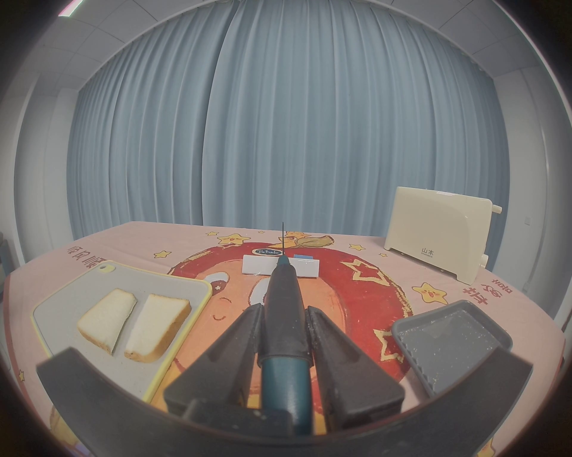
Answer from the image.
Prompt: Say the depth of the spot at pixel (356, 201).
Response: About 927 mm.

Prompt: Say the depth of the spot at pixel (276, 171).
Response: About 886 mm.

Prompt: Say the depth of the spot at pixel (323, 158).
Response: About 853 mm.

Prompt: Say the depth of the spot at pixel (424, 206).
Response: About 255 mm.

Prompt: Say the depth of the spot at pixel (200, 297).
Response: About 161 mm.

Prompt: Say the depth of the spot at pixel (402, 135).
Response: About 774 mm.

